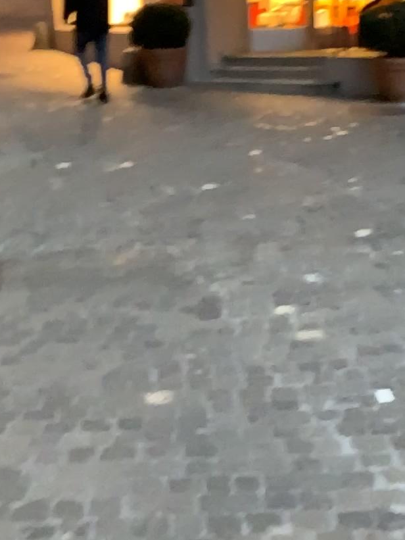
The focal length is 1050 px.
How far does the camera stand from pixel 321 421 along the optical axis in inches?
125

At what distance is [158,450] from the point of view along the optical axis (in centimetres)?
300

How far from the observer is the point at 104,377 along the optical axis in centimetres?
355

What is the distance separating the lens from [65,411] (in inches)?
129

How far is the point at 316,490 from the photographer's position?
9.05 feet

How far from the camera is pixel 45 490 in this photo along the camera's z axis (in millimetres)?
2779
